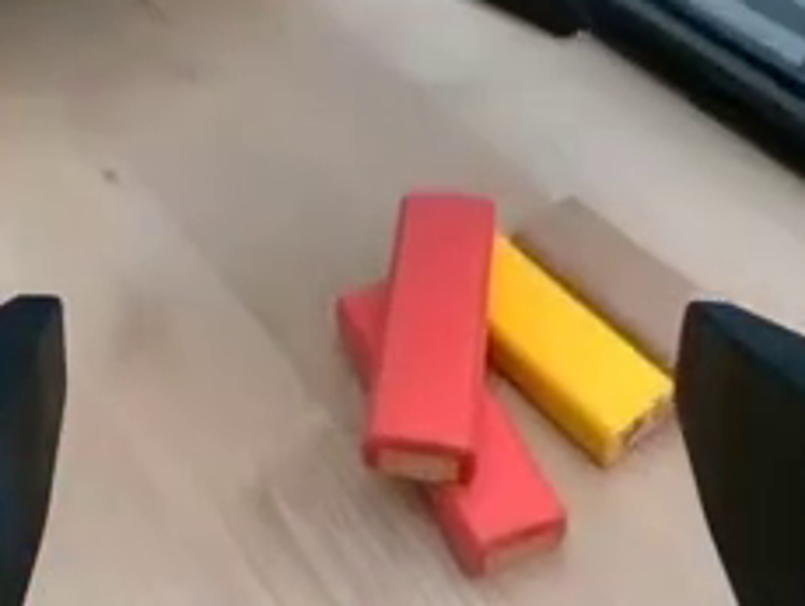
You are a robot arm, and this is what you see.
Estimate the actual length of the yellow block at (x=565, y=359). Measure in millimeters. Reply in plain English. The physical length of the yellow block at (x=565, y=359) comes to roughly 48 mm.
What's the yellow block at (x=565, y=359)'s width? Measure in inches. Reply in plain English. The real-world width of the yellow block at (x=565, y=359) is close to 1.0 in.
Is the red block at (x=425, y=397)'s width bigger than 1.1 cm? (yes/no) Yes.
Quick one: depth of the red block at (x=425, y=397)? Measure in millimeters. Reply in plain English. Measured from the camera, the red block at (x=425, y=397) is 250 mm away.
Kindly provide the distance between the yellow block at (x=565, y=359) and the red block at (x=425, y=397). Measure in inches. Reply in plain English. From the yellow block at (x=565, y=359) to the red block at (x=425, y=397) it is 1.7 in.
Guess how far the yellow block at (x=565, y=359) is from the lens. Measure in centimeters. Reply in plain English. From the lens, the yellow block at (x=565, y=359) is about 27.3 cm away.
